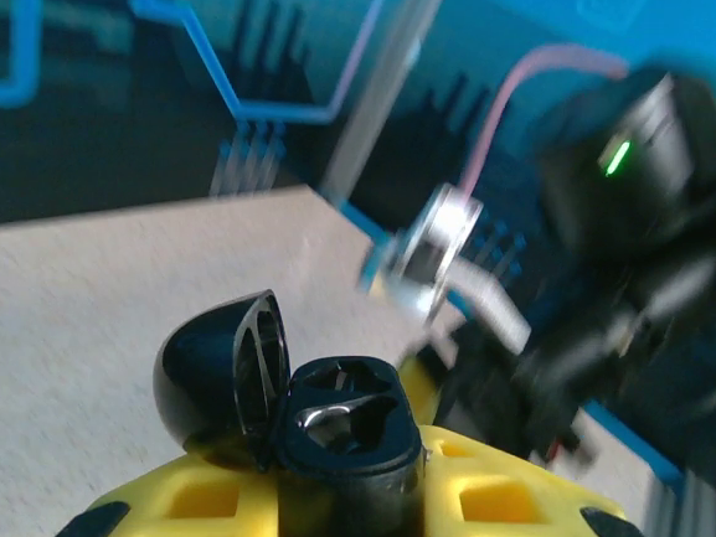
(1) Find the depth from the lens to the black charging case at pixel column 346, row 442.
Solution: 8.1 cm
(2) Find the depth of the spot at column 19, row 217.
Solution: 52.5 cm
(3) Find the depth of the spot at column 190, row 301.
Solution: 54.6 cm
